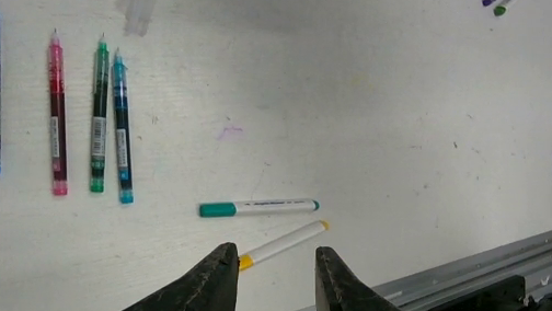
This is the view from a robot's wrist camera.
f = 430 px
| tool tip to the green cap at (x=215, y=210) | 10 in |
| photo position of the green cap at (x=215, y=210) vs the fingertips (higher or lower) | higher |
